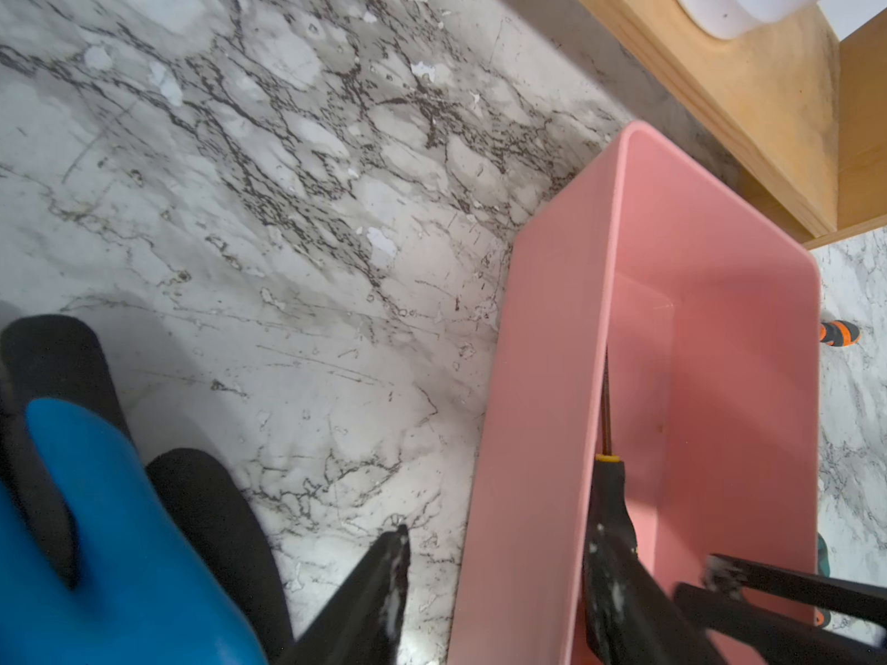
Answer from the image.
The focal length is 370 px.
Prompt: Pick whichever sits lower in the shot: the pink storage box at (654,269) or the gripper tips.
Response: the gripper tips

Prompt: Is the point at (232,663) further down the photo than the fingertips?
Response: yes

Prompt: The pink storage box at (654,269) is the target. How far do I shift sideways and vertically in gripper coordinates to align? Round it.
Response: right by 4 inches and up by 1 inch

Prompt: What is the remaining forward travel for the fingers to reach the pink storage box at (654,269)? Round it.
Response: 6 inches

